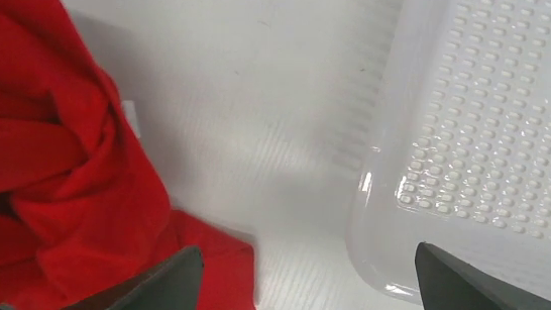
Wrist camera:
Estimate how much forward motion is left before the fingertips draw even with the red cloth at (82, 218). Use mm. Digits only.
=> 60
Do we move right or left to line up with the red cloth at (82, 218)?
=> left
